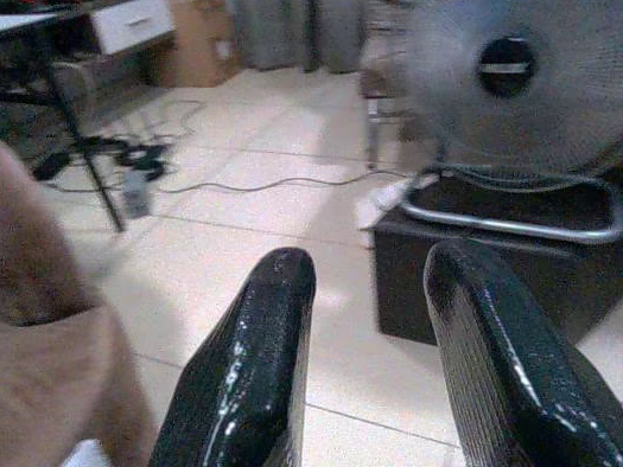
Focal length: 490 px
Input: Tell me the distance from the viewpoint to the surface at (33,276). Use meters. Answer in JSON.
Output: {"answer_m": 0.759}
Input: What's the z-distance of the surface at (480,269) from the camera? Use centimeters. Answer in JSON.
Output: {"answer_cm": 8.0}
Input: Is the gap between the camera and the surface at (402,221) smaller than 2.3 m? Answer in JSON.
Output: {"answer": true}
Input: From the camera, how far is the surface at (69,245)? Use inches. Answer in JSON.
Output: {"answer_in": 30.8}
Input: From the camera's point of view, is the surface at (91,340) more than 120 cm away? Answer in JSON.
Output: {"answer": false}
